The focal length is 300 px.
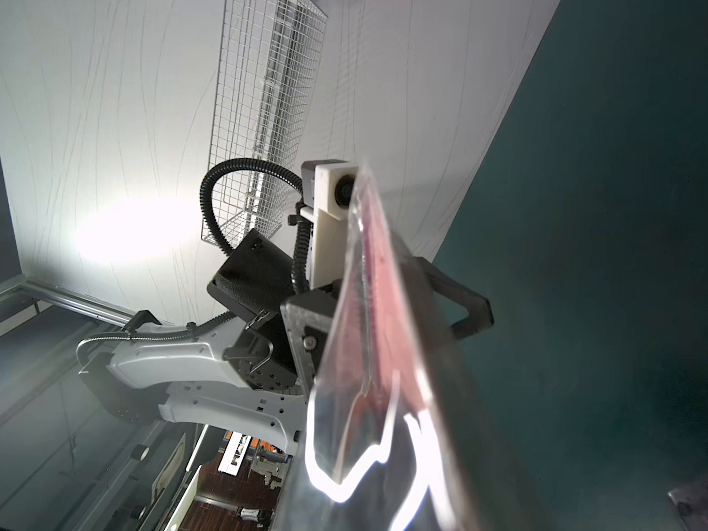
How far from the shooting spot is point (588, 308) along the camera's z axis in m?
0.198

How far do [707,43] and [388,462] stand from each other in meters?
0.296

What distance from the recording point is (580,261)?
21.9cm

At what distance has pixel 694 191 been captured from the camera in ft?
0.508

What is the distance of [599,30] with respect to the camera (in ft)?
0.952

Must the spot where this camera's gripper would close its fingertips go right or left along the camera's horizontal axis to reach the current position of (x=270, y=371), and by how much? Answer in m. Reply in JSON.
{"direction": "left", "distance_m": 0.082}

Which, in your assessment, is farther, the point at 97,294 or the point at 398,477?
the point at 97,294

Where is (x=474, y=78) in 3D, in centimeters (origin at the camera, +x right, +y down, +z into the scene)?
(19.5, -28.1, 46.6)

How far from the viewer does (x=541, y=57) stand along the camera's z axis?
1.316ft

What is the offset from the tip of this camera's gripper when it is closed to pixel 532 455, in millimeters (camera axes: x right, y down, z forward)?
(117, 76, 111)

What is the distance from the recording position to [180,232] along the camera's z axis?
0.680 metres

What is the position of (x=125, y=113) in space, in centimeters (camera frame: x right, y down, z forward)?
(-42.9, -26.7, 58.1)

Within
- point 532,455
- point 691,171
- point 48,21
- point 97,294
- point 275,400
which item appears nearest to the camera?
point 691,171

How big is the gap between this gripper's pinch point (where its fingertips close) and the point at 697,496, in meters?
0.143

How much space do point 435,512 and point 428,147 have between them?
511 mm

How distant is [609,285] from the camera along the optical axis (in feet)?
0.618

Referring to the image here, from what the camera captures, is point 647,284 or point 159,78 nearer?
point 647,284

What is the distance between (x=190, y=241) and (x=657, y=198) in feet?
2.462

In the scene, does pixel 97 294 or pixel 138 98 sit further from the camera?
pixel 97 294

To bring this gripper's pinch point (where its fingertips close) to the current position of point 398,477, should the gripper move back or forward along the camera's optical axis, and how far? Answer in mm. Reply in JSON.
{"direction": "back", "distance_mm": 27}

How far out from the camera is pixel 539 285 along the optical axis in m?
0.256

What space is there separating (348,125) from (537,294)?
410mm

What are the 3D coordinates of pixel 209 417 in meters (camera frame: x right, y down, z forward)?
(-0.186, 0.184, 0.397)

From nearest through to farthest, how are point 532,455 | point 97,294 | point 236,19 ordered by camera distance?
point 532,455, point 236,19, point 97,294

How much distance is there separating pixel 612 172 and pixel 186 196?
0.692m

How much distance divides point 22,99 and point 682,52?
3.171ft

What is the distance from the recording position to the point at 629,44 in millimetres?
241
